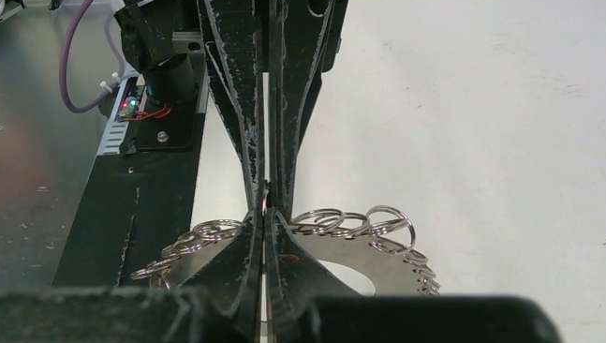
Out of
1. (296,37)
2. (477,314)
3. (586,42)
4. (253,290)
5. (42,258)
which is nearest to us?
(477,314)

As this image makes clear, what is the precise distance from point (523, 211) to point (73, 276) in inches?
17.80

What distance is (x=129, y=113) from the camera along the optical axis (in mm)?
507

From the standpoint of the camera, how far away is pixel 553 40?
60.9 cm

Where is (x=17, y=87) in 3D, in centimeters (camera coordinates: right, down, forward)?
(-40.9, -12.0, 54.1)

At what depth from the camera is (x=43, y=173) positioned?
44.7 cm

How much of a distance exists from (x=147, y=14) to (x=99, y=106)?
173mm

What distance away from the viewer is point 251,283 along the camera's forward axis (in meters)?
0.08

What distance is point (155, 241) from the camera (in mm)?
397

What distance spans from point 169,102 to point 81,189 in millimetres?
153

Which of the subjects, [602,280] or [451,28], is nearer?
[602,280]

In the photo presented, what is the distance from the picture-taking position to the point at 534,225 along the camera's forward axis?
1.375ft

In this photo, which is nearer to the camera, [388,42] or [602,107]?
[602,107]

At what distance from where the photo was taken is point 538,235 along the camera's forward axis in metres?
0.41

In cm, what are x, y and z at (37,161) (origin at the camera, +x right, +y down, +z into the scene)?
(-31.9, -1.2, 45.8)

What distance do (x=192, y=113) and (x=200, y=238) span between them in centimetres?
35.8

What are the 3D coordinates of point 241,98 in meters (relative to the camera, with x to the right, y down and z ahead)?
(-0.023, -0.026, 0.145)

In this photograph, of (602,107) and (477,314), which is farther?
(602,107)

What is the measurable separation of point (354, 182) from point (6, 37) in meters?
0.61

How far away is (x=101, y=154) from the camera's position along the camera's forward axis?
0.47 meters

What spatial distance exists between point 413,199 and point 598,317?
0.592ft

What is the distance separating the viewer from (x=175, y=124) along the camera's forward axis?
0.49m

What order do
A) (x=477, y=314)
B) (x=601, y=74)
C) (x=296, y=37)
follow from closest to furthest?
(x=477, y=314) → (x=296, y=37) → (x=601, y=74)
